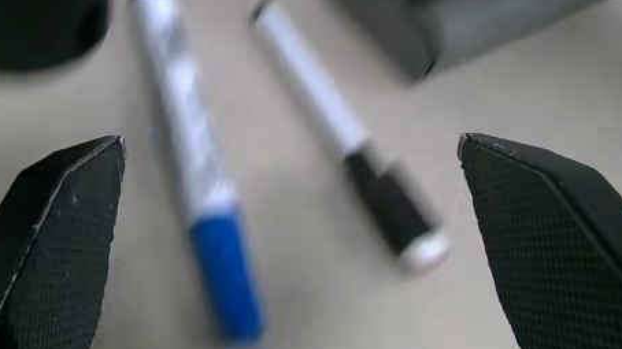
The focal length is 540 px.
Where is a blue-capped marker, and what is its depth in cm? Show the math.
Location: (208, 193)
Edges: (175, 162), (218, 150)
Apparent size = √((218 - 175)² + (162 - 150)²) = 45 px
Real size ≈ 1.2 cm
Distance = focal length · real size / apparent size = 540 · 1.2 / 45 = 14.4 cm
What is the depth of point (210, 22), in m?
0.195
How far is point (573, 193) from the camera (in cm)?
7.1
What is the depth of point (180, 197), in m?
0.147
